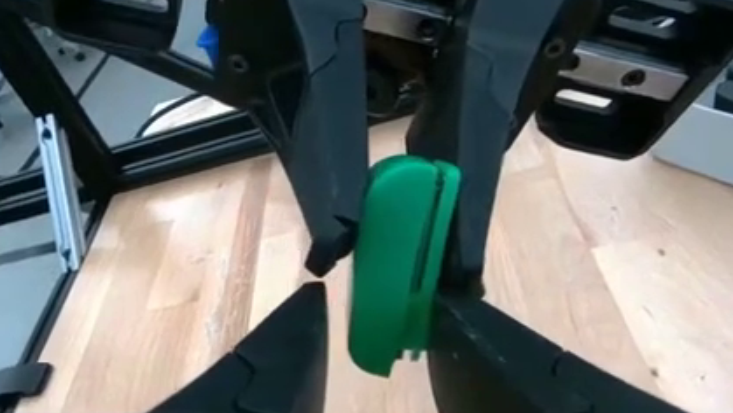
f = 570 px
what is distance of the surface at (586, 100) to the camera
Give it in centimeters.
Approximately 18.7 centimeters.

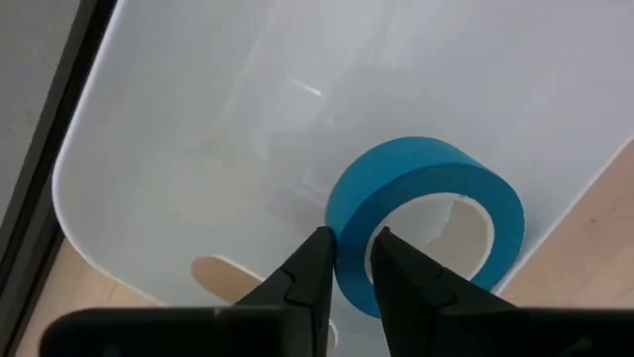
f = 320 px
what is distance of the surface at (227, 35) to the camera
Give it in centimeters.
Approximately 12.2 centimeters.

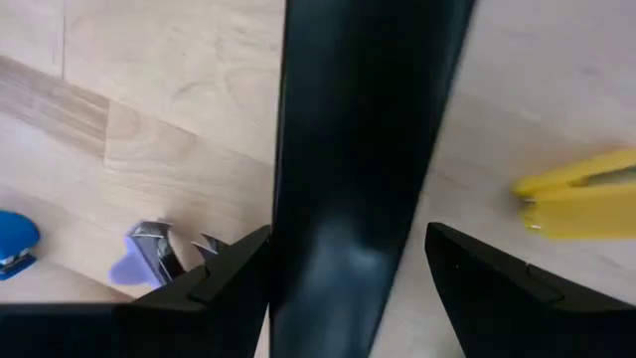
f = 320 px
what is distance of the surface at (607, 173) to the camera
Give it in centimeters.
Approximately 9.2 centimeters.

